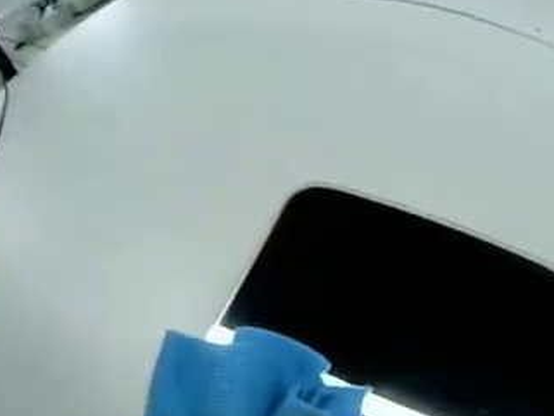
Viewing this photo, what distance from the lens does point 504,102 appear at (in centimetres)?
23.1

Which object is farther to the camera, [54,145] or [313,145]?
[54,145]

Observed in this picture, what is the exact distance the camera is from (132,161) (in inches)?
9.19

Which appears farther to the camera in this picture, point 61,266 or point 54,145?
point 54,145

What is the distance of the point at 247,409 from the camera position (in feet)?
0.33

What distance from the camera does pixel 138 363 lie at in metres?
0.14

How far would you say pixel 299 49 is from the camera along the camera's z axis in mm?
300

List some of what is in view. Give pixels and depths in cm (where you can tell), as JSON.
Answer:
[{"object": "blue cleaning cloth", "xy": [242, 390], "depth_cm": 10.3}, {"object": "round white table", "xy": [164, 114], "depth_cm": 26.3}, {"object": "mirror", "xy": [475, 321]}]

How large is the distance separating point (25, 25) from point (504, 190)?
5043 millimetres

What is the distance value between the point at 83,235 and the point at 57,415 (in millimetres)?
108

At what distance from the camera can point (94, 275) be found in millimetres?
178

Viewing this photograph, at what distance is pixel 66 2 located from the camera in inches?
132.08

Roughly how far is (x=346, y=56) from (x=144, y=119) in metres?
0.17

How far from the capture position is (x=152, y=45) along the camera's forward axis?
0.36 metres

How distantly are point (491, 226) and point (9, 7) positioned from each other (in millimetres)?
5020

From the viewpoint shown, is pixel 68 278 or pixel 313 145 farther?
pixel 313 145

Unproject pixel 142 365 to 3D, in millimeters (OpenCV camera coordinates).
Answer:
(-59, 69, 143)

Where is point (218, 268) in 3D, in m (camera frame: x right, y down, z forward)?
(-0.028, 0.029, 0.171)
